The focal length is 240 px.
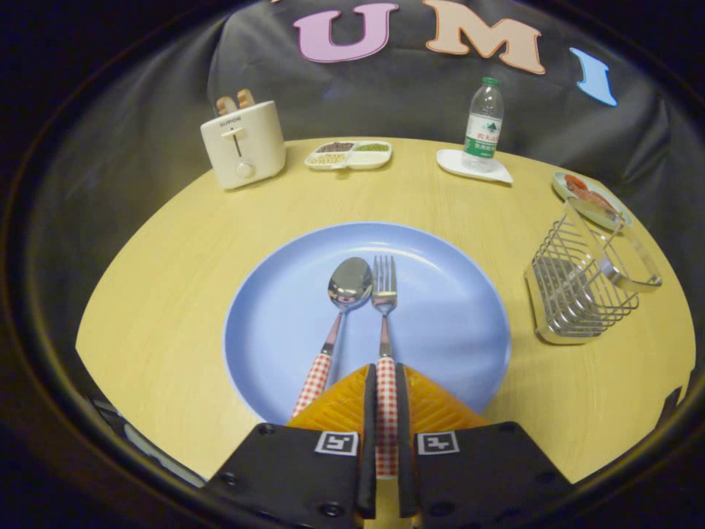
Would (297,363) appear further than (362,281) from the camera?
No

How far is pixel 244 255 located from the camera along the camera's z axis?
26.5 centimetres

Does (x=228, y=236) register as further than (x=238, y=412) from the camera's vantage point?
Yes

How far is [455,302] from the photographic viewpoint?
0.179 metres

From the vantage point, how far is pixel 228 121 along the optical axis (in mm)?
275

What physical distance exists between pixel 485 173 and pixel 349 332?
414 mm

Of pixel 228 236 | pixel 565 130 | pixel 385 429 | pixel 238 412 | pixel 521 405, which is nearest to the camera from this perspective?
pixel 385 429

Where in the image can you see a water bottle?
[485,125]

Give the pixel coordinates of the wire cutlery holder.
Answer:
[587,282]

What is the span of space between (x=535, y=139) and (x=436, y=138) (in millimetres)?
303

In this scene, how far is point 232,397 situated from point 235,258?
0.578 feet

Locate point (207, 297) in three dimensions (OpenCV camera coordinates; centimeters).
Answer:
(-16.0, 3.8, 22.6)

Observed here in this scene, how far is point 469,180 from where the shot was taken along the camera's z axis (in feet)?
1.174

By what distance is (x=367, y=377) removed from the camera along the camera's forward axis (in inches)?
4.74

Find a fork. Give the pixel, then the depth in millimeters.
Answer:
[385,291], 199 millimeters

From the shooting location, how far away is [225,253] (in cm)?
27.3

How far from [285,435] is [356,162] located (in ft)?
1.385

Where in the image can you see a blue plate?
[445,324]

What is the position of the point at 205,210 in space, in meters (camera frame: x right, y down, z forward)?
(-0.267, -0.111, 0.364)

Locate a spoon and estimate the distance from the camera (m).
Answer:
(345,293), 0.193 m

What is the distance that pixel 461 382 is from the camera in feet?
0.435

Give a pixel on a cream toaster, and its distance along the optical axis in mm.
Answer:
(244, 142), 315 mm

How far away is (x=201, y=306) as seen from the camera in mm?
218
